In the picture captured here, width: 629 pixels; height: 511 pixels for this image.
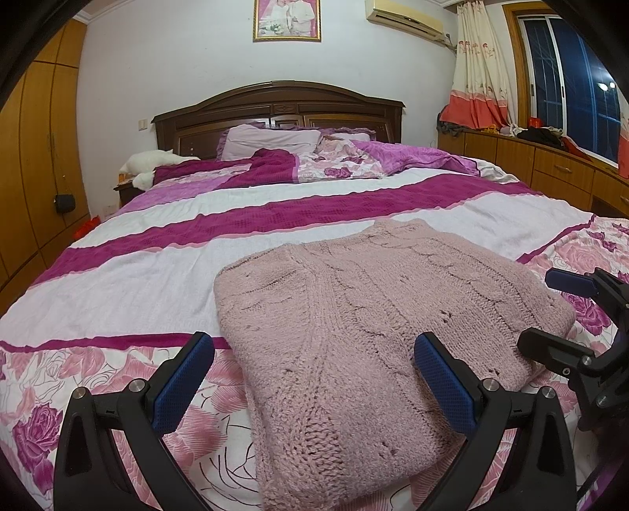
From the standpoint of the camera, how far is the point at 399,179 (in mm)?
639

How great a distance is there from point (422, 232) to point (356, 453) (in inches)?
8.84

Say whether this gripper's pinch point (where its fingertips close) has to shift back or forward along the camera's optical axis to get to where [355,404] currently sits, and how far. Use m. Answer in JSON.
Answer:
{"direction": "back", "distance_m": 0.045}

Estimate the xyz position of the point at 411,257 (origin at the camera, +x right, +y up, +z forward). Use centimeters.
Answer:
(8.1, 0.6, 19.1)

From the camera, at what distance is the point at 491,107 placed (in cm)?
141.6

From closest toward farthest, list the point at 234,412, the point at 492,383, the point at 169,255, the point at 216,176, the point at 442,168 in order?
the point at 492,383, the point at 234,412, the point at 169,255, the point at 442,168, the point at 216,176

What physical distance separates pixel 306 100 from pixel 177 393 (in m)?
2.071

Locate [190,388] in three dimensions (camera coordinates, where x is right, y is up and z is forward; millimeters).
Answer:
(-50, -49, 78)

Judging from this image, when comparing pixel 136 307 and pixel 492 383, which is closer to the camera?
pixel 492 383

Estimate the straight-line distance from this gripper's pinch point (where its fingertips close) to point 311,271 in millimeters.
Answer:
63

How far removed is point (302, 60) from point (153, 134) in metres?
1.381

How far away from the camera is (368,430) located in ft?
0.250

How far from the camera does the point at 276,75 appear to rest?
1489mm

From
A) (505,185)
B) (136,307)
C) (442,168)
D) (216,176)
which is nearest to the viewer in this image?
(136,307)

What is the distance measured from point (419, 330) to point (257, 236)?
28.6cm

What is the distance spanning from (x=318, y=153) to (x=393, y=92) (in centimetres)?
135.0

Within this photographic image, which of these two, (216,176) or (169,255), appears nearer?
(169,255)

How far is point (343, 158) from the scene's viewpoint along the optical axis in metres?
0.867

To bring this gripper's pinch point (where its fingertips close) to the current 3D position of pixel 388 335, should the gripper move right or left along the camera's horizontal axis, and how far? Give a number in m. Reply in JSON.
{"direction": "right", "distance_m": 0.039}

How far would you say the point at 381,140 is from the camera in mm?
1815

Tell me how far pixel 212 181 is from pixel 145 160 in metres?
0.977

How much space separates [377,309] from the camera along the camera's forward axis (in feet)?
0.454

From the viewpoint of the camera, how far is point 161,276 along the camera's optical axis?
255 mm

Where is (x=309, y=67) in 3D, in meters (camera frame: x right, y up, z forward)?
(-0.034, 1.626, 1.500)

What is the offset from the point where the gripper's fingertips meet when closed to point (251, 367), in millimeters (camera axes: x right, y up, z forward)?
(-30, -15, -24)

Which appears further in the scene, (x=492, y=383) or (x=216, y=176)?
(x=216, y=176)

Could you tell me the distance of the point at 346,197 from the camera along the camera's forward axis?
0.505m
